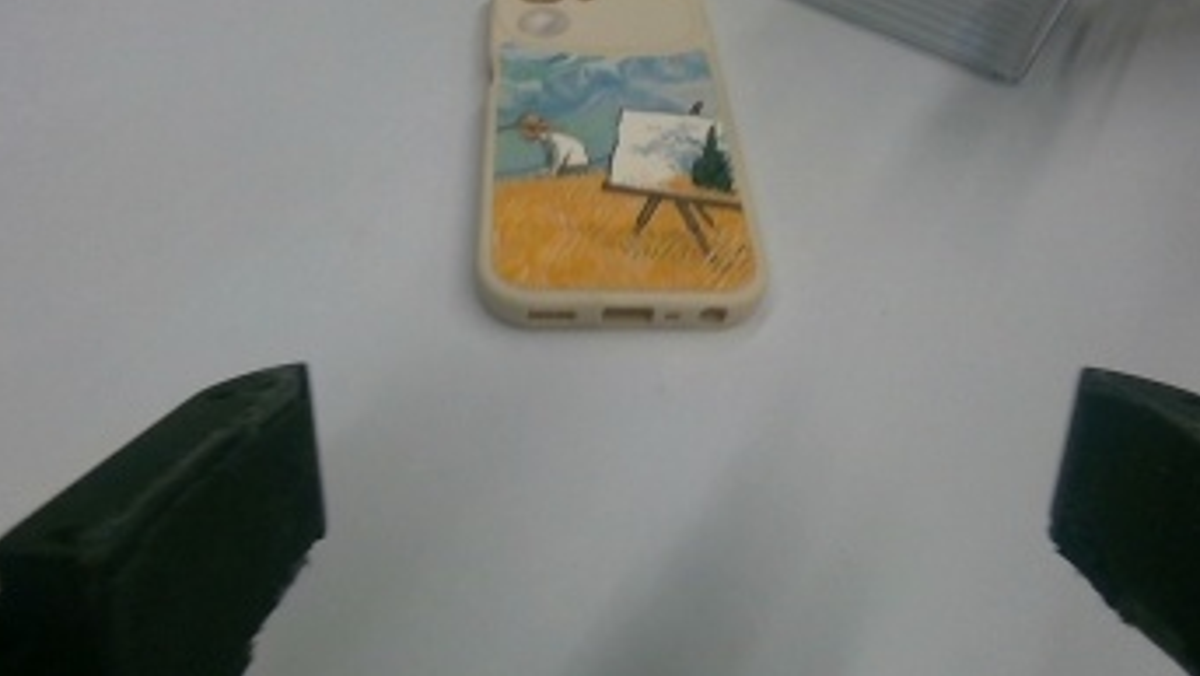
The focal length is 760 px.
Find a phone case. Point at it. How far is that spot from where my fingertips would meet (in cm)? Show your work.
Where the fingertips would meet: pixel (683, 394), depth ≈ 11.4 cm
Phone case: pixel (620, 246), depth ≈ 21.1 cm
Forward = object depth - fingertip depth = 21.1 - 11.4 = 9.7 cm
Right of the fingertips ≈ -0.9 cm
Down from the fingertips ≈ -3.4 cm
Total distance = √(forward² + right² + down²) = √(9.7² + (-0.9)² + (-3.4)²) = 10.3 cm
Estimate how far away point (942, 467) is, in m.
0.195
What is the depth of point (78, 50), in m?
0.261
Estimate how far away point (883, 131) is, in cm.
27.4
